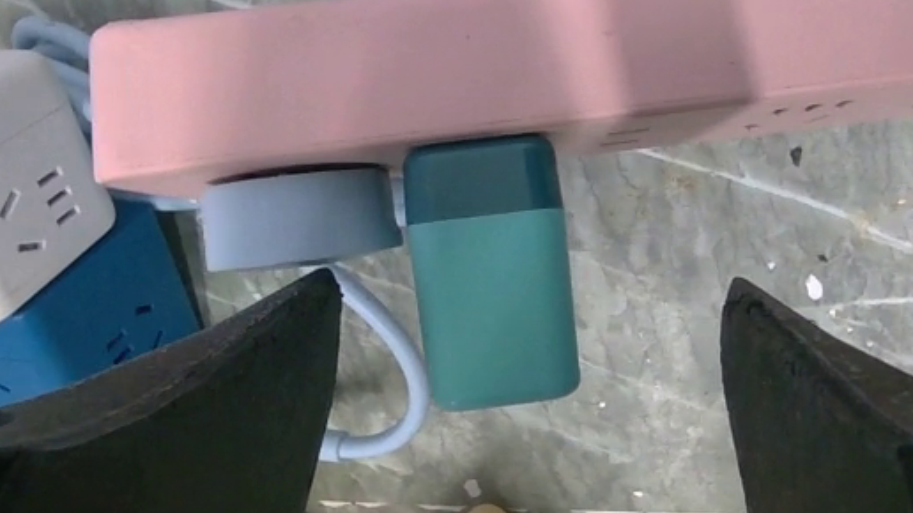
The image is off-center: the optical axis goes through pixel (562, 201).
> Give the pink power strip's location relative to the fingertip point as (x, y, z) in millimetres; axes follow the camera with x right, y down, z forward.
(44, -45, -18)
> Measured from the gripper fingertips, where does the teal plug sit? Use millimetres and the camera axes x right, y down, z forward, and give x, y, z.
(-6, -10, -23)
